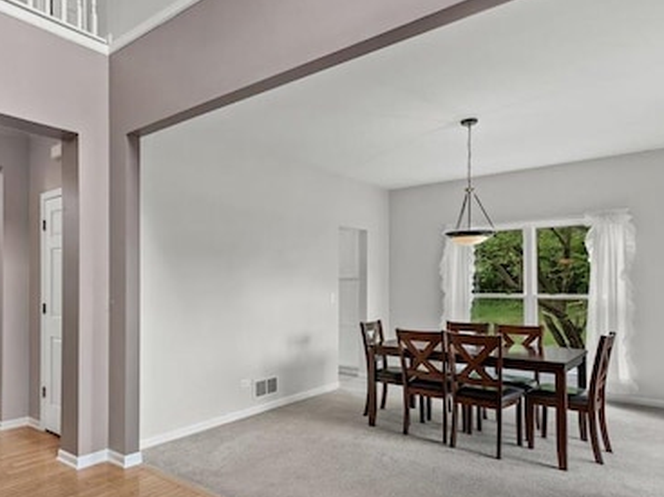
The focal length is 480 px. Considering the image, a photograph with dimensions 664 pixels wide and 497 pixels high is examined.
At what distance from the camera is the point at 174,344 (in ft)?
12.7

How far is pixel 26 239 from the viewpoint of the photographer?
4.04 m

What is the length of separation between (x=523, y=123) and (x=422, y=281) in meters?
2.89

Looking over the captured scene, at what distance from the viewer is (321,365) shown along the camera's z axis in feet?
18.6

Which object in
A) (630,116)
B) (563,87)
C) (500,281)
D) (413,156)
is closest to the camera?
(563,87)

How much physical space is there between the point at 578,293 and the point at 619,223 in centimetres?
89

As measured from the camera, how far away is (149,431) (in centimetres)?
359

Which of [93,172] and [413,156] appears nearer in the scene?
[93,172]

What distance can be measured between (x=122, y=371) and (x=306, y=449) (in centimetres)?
153

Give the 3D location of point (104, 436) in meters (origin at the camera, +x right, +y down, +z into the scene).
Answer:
(-1.64, 1.35, 3.16)

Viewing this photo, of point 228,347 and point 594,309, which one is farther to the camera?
point 594,309

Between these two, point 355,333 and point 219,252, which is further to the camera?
point 355,333

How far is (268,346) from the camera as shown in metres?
4.88

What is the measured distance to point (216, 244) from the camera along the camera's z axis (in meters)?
4.33

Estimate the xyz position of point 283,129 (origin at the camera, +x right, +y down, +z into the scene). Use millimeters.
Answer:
(-470, -1042, 4382)

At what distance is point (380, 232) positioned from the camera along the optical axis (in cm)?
714

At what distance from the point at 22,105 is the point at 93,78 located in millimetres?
598

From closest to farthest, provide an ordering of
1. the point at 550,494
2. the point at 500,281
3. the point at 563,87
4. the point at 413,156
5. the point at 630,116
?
the point at 550,494 < the point at 563,87 < the point at 630,116 < the point at 413,156 < the point at 500,281

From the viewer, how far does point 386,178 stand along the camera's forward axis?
655cm

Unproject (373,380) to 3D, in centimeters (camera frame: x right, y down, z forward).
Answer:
(34, 121, 443)

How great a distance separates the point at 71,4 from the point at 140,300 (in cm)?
277

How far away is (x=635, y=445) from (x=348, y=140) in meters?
3.47

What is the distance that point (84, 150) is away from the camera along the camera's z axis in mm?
3188
